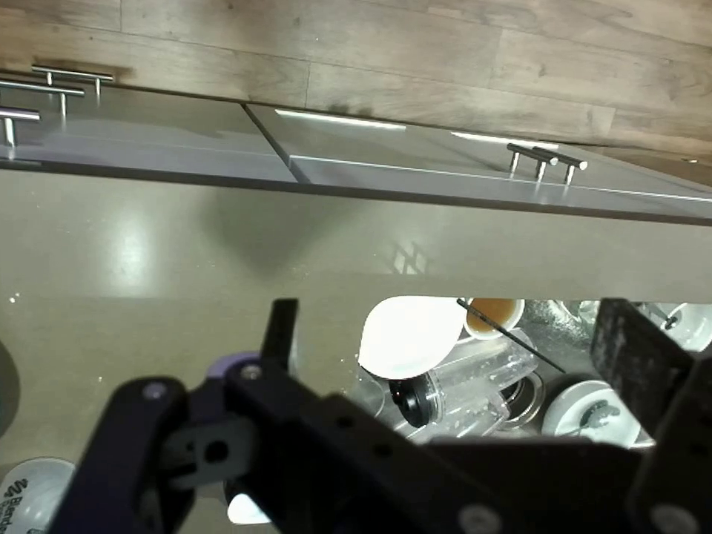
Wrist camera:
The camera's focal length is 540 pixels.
Operator: The spot at (137, 242) or the spot at (653, 30), farther from camera?
1: the spot at (137, 242) 2: the spot at (653, 30)
Robot: 2
Operator: Report the depth value at the cup at pixel (28, 495).
1: 12.8 cm 2: 44.3 cm 3: 6.9 cm 4: 23.8 cm
Robot: 2
Operator: Work out how far the spot at (128, 483) is from the camera's viewpoint.
1: 17.0 cm 2: 8.4 cm
Robot: 2
Operator: Which of the spot at (233, 144) and the spot at (629, 55) is the camera farther from?
1: the spot at (629, 55) 2: the spot at (233, 144)
Robot: 1
